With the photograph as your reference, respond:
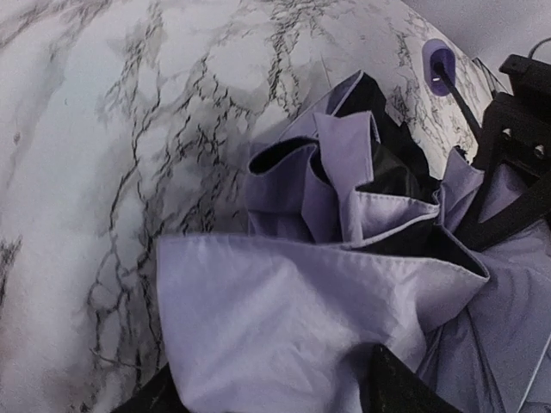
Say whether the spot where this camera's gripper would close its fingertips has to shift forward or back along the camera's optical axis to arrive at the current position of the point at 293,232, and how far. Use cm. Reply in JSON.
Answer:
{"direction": "forward", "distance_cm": 3.1}

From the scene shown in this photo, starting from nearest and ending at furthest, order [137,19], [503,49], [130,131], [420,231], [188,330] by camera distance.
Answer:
[188,330] < [420,231] < [130,131] < [137,19] < [503,49]

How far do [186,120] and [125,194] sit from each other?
2.09 inches

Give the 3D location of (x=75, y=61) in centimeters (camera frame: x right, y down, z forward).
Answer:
(-12.6, -9.2, 13.0)

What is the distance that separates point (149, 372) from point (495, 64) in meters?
0.746

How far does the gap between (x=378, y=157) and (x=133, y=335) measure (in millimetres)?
121

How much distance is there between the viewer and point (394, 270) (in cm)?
8.1

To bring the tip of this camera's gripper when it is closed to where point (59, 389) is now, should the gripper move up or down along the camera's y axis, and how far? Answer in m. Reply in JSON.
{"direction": "down", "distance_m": 0.021}

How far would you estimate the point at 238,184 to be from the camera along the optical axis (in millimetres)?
146

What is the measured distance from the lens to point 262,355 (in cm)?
7.1

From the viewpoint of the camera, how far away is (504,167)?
0.417ft

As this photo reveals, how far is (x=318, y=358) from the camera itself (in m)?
0.078

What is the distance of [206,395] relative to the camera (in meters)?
0.062

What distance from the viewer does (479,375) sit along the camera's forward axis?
8.2 cm

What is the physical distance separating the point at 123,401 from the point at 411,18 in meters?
0.543

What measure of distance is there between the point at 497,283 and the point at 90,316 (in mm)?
169

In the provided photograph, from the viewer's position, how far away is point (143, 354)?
0.102 meters

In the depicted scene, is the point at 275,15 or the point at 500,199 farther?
the point at 275,15

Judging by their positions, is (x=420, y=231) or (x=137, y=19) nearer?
(x=420, y=231)

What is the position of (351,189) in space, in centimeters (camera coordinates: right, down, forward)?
(2.4, -0.8, 9.8)

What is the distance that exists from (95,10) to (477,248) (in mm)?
288

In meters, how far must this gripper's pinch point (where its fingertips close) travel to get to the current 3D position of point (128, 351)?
0.065

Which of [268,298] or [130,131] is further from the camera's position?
[130,131]

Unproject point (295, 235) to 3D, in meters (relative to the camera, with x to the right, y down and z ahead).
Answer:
(0.006, 0.010, 0.123)

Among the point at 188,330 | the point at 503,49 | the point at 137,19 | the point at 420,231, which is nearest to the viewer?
the point at 188,330

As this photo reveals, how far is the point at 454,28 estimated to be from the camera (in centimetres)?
43.7

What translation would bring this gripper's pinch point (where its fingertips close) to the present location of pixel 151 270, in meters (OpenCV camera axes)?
(-0.057, -0.028, 0.023)
